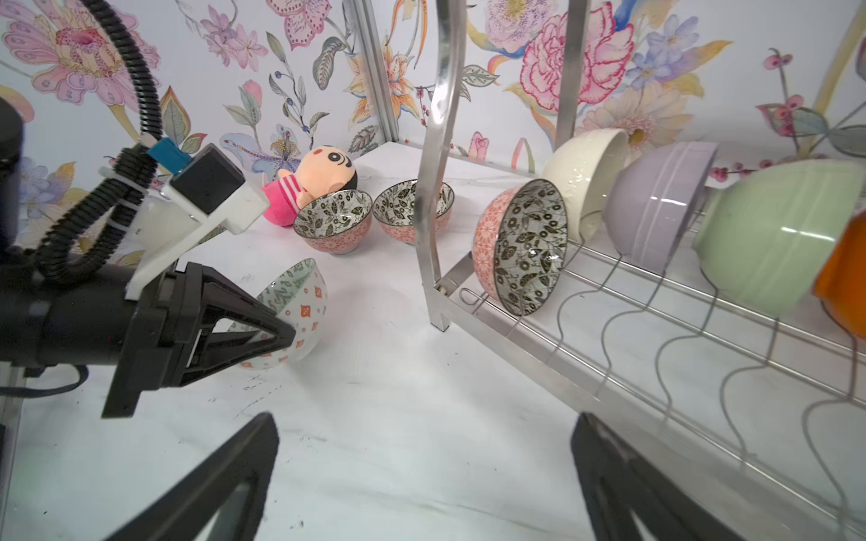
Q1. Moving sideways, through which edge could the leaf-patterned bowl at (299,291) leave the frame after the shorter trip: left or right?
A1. left

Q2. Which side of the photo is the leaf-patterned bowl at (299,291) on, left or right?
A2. left

